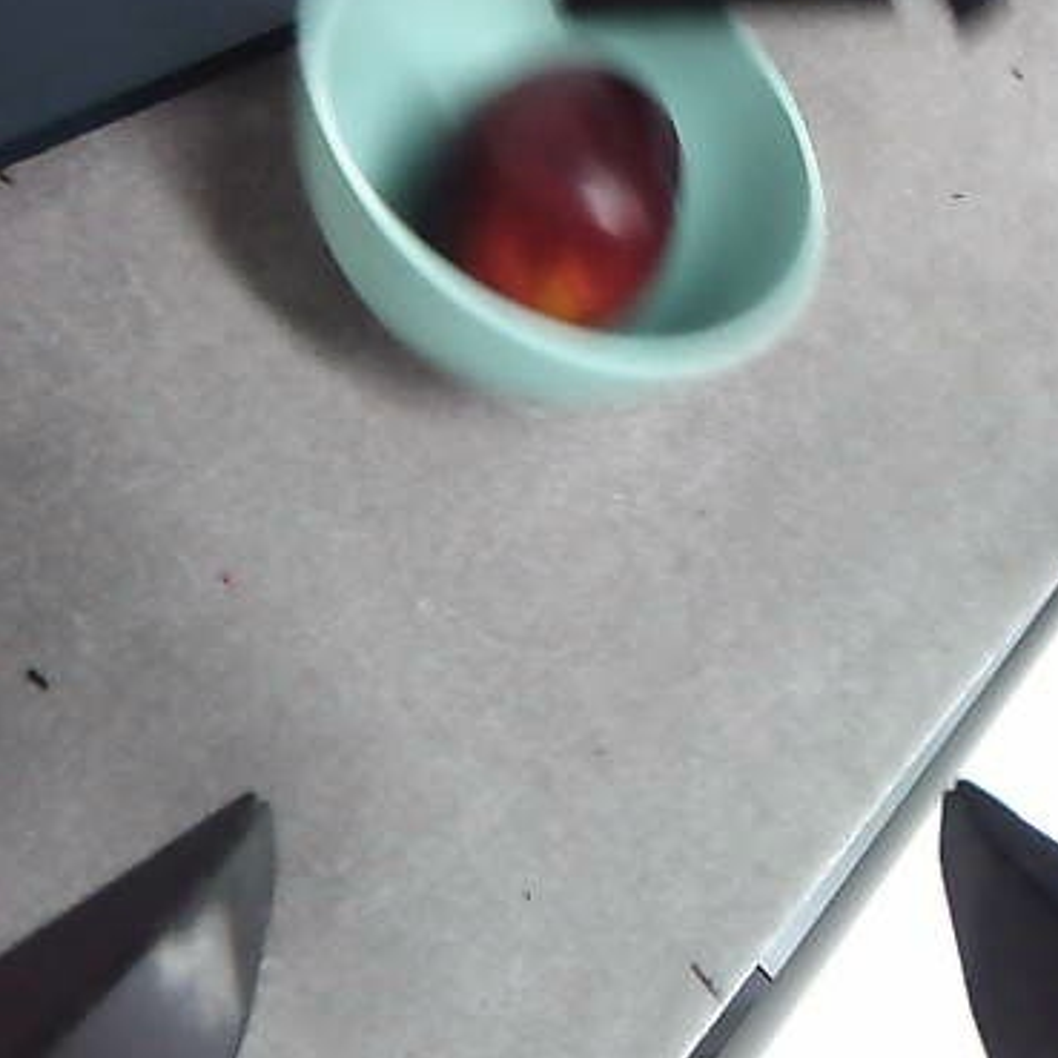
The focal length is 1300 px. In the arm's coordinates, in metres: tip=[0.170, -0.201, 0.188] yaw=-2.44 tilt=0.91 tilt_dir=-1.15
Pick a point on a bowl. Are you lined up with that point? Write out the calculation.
Bowl: pixel (391, 227)
Where the gripper would land if it went straight down: (331, 1045)
Gap right in the image ≈ -0.016 m, ignoring height (the point only appears right of the landing spot because of the viewpoint)
Gap up in the image ≈ 0.146 m
Image right, in the arm's axes = (cos(yaw), sin(yaw)) = (cos(-2.44), sin(-2.44)) = (-0.764, -0.645)
Image up, in the arm's axes = (-sin(yaw), cos(yaw)) = (0.645, -0.764)
Move = gap right × image right + gap up × image up = -0.016 × (-0.764, -0.645) + 0.146 × (0.645, -0.764) = (0.106, -0.101) m
New position = tip + move = (0.170, -0.201) + (0.106, -0.101) = (0.276, -0.302) m
Distance to move = √(0.106² + (-0.101)²) = 0.146 m
Lined up (within 0.02 m)? 0.146 ≥ 0.02, so no
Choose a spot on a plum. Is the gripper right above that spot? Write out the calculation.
Plum: pixel (560, 196)
Where the gripper would land if it went straight down: (331, 1045)
Gap right in the image ≈ 0.021 m
Gap up in the image ≈ 0.169 m
Image right, in the arm's axes = (cos(yaw), sin(yaw)) = (cos(-2.44), sin(-2.44)) = (-0.764, -0.645)
Image up, in the arm's axes = (-sin(yaw), cos(yaw)) = (0.645, -0.764)
Move = gap right × image right + gap up × image up = 0.021 × (-0.764, -0.645) + 0.169 × (0.645, -0.764) = (0.093, -0.143) m
New position = tip + move = (0.170, -0.201) + (0.093, -0.143) = (0.263, -0.344) m
Distance to move = √(0.093² + (-0.143)²) = 0.171 m
Lined up (within 0.02 m)? 0.171 ≥ 0.02, so no
